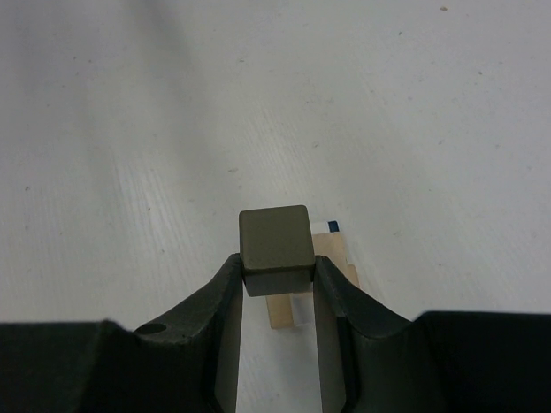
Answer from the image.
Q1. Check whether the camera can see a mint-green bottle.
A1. No

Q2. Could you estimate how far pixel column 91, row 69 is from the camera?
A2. 30.1 centimetres

